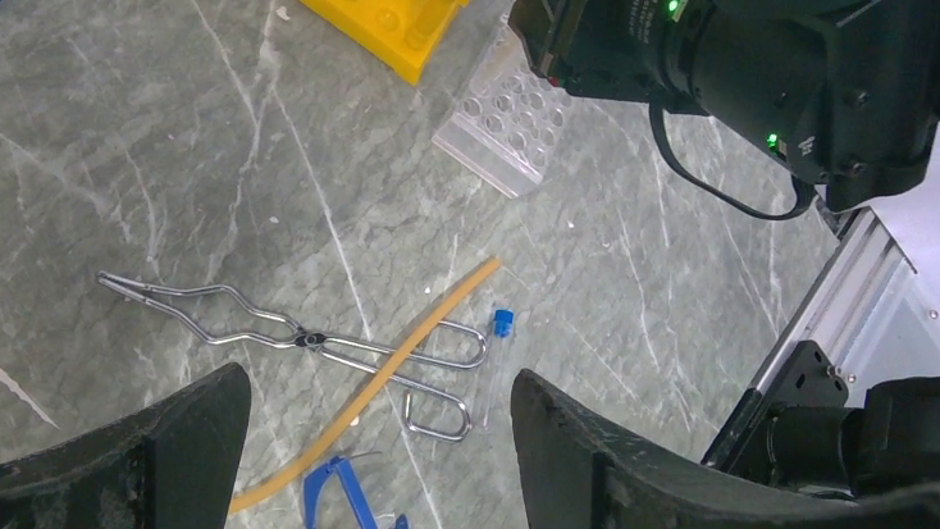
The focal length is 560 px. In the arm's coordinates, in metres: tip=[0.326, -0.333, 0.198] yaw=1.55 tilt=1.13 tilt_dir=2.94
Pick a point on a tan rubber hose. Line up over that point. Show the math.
Tan rubber hose: at (258, 493)
Spot straight below the gripper: (272, 401)
Gap right in the image: about -0.005 m
Gap up in the image: about -0.051 m
Image right, in the arm's axes = (cos(yaw), sin(yaw)) = (cos(1.55), sin(1.55)) = (0.021, 1.000)
Image up, in the arm's axes = (-sin(yaw), cos(yaw)) = (-1.000, 0.021)
Move = gap right * image right + gap up * image up = -0.005 * (0.021, 1.000) + (-0.051) * (-1.000, 0.021) = (0.051, -0.006) m
Target = tip + move = (0.326, -0.333) + (0.051, -0.006) = (0.377, -0.339) m
Distance to move = sqrt(0.051^2 + (-0.006)^2) = 0.051 m
Already lined up (within 0.02 m)? 0.051 >= 0.02, so no
